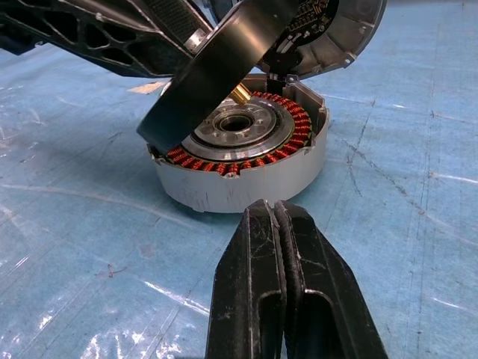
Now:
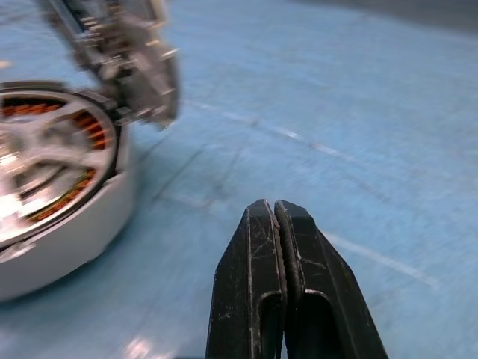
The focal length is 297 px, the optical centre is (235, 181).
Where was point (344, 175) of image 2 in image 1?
[472, 134]
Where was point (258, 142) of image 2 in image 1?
[381, 116]
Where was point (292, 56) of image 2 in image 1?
[394, 48]
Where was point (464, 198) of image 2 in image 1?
out of view
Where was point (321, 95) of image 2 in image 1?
[431, 76]
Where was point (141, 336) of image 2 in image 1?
hidden
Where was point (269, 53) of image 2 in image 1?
[371, 49]
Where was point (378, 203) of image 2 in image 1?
out of view
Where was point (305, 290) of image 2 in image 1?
on the gripper
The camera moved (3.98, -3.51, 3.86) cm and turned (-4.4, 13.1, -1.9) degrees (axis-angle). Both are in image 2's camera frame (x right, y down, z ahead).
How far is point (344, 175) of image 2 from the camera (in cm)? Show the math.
Same point in image 1: (472, 134)
Lens distortion: small
With the camera's turn undone = (472, 134) rotated by (4.4, -13.1, 1.9) degrees = (380, 124)
Shift in y = 124 − 175 = -51 px
Pixels from centre = 124 − 181 = -57 px
Depth = (focal length × move down − pixels from centre × move ahead) / shift = (297 × (-3.51) − (-57) × 3.86) / (-51) = (-1042.47 − (-220.02)) / (-51) = -822.45 / (-51) = 16.1 cm
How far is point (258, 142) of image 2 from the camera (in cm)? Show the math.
Same point in image 1: (381, 116)
Lens distortion: small
With the camera's turn undone = (381, 116) rotated by (4.4, -13.1, 1.9) degrees = (308, 101)
Shift in x = 308 − 258 = 50 px
Pixels from centre = 308 − 235 = 73 px
Depth = (focal length × move right − pixels from centre × move ahead) / shift = (297 × 3.98 − 73 × 3.86) / 50 = (1182.06 − 281.78) / 50 = 900.28 / 50 = 18.0 cm
